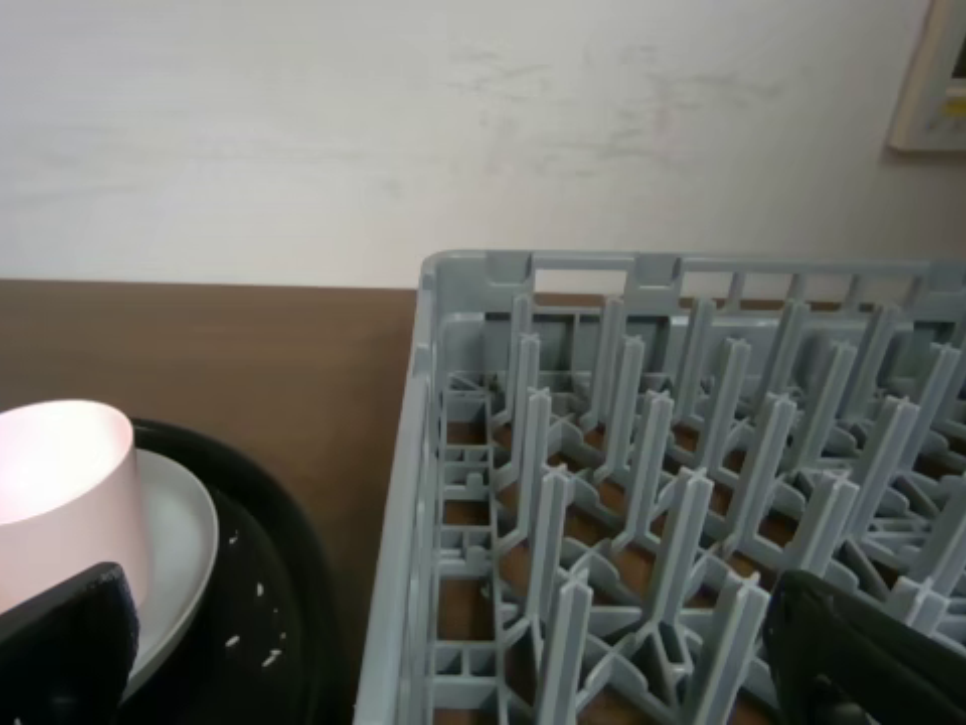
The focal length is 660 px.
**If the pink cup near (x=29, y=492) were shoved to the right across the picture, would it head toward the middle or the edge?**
the middle

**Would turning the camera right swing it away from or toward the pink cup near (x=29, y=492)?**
away from

